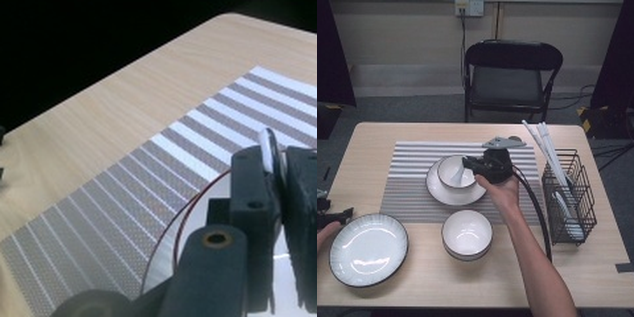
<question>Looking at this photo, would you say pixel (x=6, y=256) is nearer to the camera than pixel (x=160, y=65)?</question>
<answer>yes</answer>
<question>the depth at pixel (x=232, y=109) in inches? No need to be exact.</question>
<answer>Approximately 15 inches.</answer>
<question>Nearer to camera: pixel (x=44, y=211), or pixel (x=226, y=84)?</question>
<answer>Pixel (x=44, y=211) is the nearer one.</answer>
